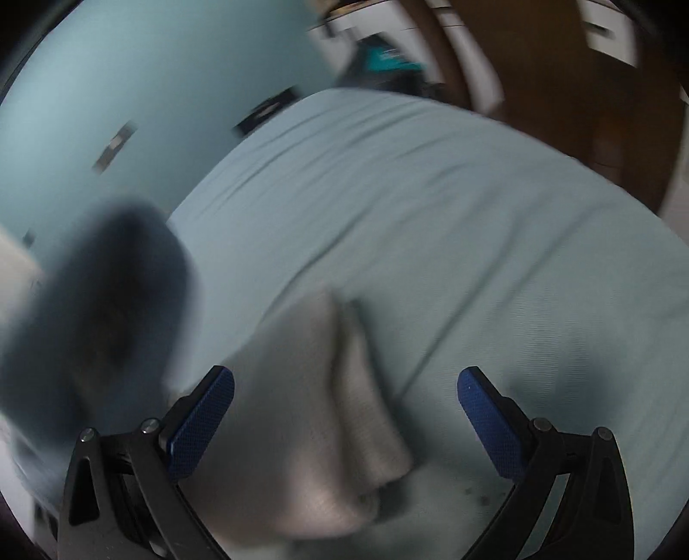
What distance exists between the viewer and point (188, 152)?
1154 millimetres

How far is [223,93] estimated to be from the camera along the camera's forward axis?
1.026 m

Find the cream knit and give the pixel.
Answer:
[309,422]

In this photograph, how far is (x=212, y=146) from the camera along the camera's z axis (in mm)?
1201

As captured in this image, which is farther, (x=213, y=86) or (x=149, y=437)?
(x=213, y=86)

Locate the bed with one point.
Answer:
(431,207)

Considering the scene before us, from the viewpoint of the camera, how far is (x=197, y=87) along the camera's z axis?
0.928 metres

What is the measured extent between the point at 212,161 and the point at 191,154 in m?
0.142

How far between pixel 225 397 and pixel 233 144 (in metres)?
1.562

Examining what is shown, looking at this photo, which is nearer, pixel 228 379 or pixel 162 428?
pixel 162 428

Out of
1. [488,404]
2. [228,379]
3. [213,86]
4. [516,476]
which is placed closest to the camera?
[516,476]

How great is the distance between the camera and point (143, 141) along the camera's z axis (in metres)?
0.966

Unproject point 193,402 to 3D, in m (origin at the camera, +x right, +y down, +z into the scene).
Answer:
(-0.054, 0.041, 0.077)

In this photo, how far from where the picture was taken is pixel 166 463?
4.8cm

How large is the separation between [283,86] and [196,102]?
1.649 feet

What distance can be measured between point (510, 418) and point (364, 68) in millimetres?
1155

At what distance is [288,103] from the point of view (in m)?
1.181

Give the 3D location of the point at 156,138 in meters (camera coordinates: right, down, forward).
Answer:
(-1.050, -0.842, 1.000)

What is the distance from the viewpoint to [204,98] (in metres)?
0.993
